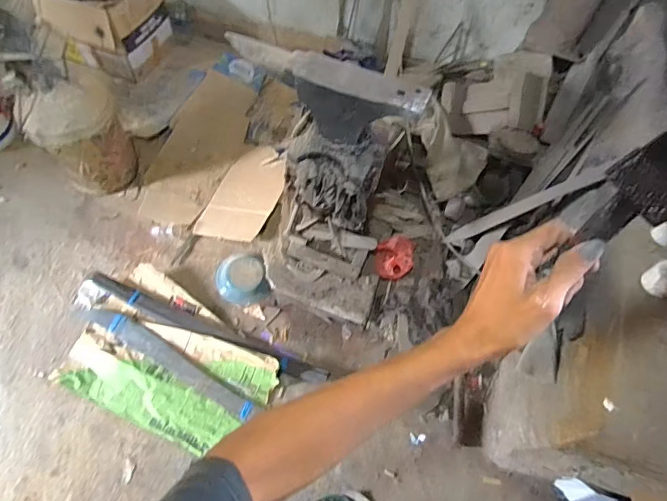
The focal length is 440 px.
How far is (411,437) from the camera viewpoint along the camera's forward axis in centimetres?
145.2

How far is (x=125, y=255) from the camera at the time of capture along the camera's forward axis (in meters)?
1.726

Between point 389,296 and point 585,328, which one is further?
point 389,296

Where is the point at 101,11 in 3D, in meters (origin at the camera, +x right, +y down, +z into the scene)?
(-0.966, -0.994, 1.835)

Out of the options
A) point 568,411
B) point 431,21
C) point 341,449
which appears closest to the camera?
point 341,449

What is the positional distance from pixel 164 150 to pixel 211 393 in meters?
1.086

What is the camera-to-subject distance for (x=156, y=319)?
1602 mm

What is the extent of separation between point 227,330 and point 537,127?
4.384 feet

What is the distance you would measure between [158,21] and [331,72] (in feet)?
4.985

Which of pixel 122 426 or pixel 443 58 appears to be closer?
pixel 122 426

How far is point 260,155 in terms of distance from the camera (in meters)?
1.893

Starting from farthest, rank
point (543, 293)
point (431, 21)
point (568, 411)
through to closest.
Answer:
point (431, 21) > point (568, 411) > point (543, 293)

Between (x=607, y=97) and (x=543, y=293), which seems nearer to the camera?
(x=543, y=293)

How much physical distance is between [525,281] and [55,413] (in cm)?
161.1

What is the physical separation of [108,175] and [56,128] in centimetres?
25.4

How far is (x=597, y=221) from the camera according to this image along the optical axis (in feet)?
1.076

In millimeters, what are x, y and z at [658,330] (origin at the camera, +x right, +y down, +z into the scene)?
(677, 166, 917)

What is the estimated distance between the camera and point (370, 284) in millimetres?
1610

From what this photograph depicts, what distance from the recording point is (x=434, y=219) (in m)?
1.730

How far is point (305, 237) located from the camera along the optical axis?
158.2 centimetres

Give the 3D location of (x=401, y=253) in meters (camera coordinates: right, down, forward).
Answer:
(0.249, 0.012, 1.601)

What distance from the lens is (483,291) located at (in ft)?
1.176

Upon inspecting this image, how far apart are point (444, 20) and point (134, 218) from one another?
1.543 meters
